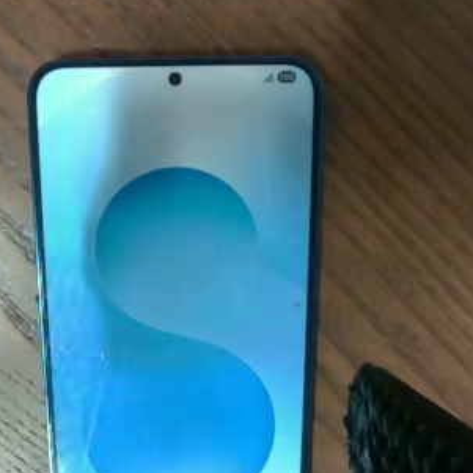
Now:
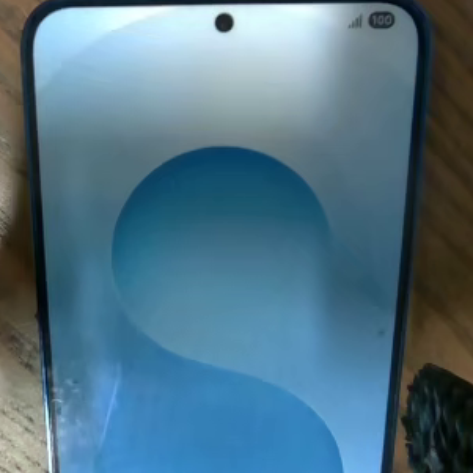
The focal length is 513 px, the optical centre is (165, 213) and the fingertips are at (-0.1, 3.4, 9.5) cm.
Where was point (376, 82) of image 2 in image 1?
[284, 120]
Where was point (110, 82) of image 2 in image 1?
[93, 122]
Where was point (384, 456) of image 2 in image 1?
[305, 404]
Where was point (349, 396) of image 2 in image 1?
[276, 355]
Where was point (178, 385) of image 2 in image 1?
[150, 352]
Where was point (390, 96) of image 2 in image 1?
[294, 130]
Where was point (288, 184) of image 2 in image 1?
[225, 194]
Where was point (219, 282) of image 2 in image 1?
[177, 268]
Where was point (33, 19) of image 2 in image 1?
[36, 76]
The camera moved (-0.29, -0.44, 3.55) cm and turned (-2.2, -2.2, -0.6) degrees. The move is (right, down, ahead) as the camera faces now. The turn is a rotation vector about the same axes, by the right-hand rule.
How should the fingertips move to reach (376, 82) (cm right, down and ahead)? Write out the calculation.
Same point in image 1: (284, 120)
Lens distortion: small
Without the rotation = (284, 120) rotated by (2.2, 2.2, 0.6) degrees = (307, 100)
Disparity in x = 307 - 376 = -69 px
Pixels from centre = 307 - 165 = 142 px
Depth = (focal length * move right - pixels from centre * move ahead) / disparity = (513 * (-0.29) - 142 * 3.55) / (-69) = (-148.77 - 504.1) / (-69) = -652.87 / (-69) = 9.5 cm
Right of the camera = (x - centre x) * depth / focal length = (376 - 165) * 9.5 / 513 = 3.9 cm
Down from the camera = (y - centre y) * depth / focal length = (82 - 213) * 9.5 / 513 = -2.4 cm
From the fingertips = (right, down, depth) - fingertips = (3.9, -2.4, 9.5) - (-0.1, 3.4, 9.5) = (4.0, -5.8, 0.0) cm
Between the fingers? no
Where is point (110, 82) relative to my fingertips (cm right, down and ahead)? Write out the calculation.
Same point in image 1: (93, 122)
Lens distortion: small
Without the rotation = (93, 122) rotated by (2.2, 2.2, 0.6) degrees = (114, 101)
Disparity in y = 101 - 82 = 19 px
Pixels from centre = 101 - 213 = -112 px
Depth = (focal length * move down - pixels from centre * move ahead) / disparity = (513 * (-0.44) - (-112) * 3.55) / 19 = (-225.72 - (-397.6)) / 19 = 171.88 / 19 = 9.0 cm
Right of the camera = (x - centre x) * depth / focal length = (110 - 165) * 9.0 / 513 = -1.0 cm
Down from the camera = (y - centre y) * depth / focal length = (82 - 213) * 9.0 / 513 = -2.3 cm
From the fingertips = (right, down, depth) - fingertips = (-1.0, -2.3, 9.0) - (-0.1, 3.4, 9.5) = (-0.9, -5.7, -0.5) cm
Between the fingers? no
